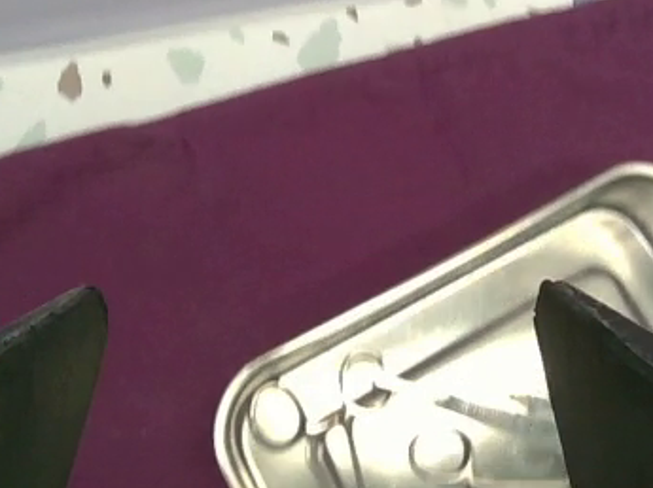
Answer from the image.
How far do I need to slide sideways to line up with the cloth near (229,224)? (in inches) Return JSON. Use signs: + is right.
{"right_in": -2.1}
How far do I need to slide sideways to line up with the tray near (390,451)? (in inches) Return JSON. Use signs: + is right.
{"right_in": 0.8}
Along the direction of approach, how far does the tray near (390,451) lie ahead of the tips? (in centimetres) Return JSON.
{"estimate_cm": 4.5}
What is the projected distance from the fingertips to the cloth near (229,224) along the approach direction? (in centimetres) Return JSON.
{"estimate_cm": 13.7}
